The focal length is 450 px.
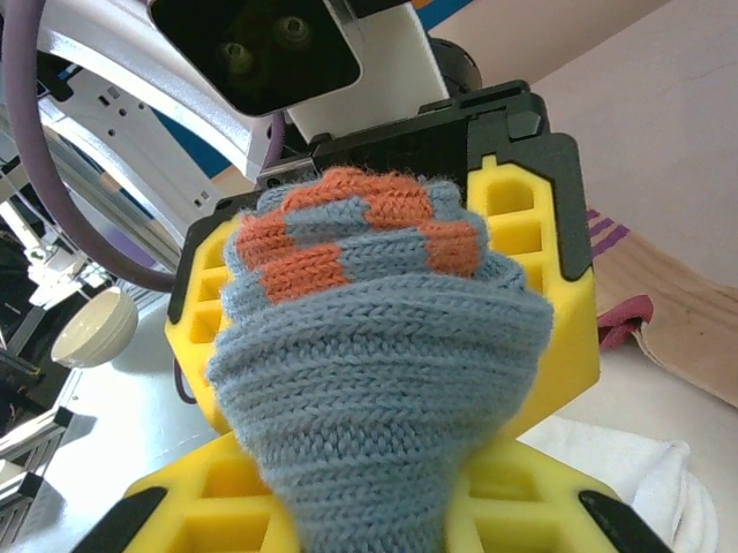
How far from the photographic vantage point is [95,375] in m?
0.80

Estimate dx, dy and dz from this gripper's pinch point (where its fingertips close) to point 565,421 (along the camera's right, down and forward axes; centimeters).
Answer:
(14.0, 6.9, 22.6)

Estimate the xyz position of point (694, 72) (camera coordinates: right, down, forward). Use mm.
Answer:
(357, -223, 488)

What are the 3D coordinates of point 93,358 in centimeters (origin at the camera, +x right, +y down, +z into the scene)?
(-45.4, 13.7, 74.8)

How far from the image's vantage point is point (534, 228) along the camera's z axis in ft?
0.33

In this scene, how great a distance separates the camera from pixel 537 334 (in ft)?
0.20

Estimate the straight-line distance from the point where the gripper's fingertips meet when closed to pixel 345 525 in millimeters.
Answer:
40

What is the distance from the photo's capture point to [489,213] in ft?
0.36

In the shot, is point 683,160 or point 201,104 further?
point 683,160

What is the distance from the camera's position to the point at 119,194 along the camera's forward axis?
2.148 ft

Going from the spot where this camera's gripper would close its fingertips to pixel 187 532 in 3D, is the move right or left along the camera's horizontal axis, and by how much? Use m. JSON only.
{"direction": "left", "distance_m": 0.023}

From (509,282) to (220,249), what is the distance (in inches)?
3.97

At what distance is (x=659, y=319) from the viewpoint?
1.043 ft

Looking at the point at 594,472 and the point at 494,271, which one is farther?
the point at 594,472

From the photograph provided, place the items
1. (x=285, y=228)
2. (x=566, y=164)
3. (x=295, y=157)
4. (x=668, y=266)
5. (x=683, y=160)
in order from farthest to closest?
(x=683, y=160) → (x=668, y=266) → (x=295, y=157) → (x=566, y=164) → (x=285, y=228)

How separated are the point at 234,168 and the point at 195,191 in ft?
1.13

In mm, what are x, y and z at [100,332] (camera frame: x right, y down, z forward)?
(-439, 92, 743)

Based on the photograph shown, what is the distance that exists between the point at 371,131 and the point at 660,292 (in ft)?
0.96

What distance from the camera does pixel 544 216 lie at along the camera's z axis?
99 millimetres

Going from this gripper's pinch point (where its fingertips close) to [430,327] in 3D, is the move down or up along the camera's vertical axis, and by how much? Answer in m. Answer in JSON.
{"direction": "up", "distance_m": 0.027}

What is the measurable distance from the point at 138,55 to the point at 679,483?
0.40 m

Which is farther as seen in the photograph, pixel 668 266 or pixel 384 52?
pixel 668 266

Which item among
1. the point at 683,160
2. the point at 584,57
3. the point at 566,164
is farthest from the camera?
the point at 584,57

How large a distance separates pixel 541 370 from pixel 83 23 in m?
0.29

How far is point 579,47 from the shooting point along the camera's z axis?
687mm

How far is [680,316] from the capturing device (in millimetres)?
313
